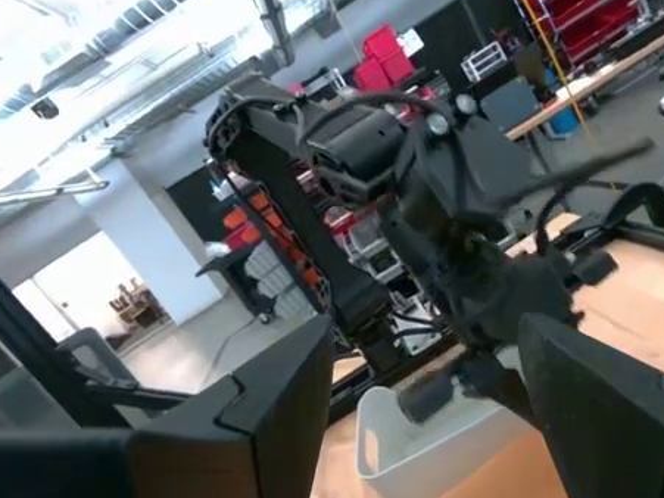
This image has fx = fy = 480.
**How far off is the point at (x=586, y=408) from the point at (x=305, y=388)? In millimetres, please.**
Taking depth into account, the point at (x=305, y=388) and the point at (x=586, y=408) are 46mm apart.

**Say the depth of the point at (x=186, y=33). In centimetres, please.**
In camera coordinates, the point at (x=186, y=33) has a depth of 407cm.

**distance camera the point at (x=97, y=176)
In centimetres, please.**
The estimated depth of the point at (x=97, y=176) from the camera is 490cm.

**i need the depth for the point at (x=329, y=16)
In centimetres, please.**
Looking through the camera, the point at (x=329, y=16) is about 476cm away.

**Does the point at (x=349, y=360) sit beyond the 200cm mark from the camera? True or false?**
False

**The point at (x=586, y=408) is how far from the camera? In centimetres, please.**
The point at (x=586, y=408) lies at roughly 7cm from the camera.

